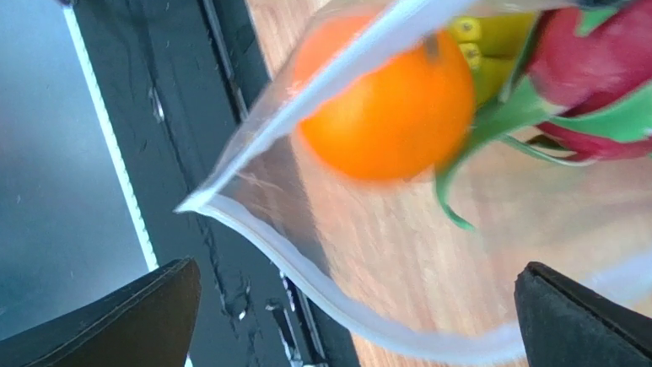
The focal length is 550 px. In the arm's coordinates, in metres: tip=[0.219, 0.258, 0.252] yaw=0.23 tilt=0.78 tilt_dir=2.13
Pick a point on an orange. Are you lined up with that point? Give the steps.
Orange: at (390, 107)
Spot straight below the gripper: (464, 183)
Gap right in the picture ~ -0.007 m
Gap up in the picture ~ 0.047 m
Picture right, in the arm's axes = (cos(yaw), sin(yaw)) = (cos(0.23), sin(0.23)) = (0.974, 0.228)
Picture up, in the arm's axes = (-sin(yaw), cos(yaw)) = (-0.228, 0.974)
Move = gap right * picture right + gap up * picture up = -0.007 * (0.974, 0.228) + 0.047 * (-0.228, 0.974) = (-0.018, 0.044) m
New position = tip + move = (0.219, 0.258) + (-0.018, 0.044) = (0.201, 0.302) m
Length of the move = sqrt((-0.018)**2 + 0.044**2) = 0.048 m
Lined up (within 0.02 m)? 0.048 >= 0.02, so no
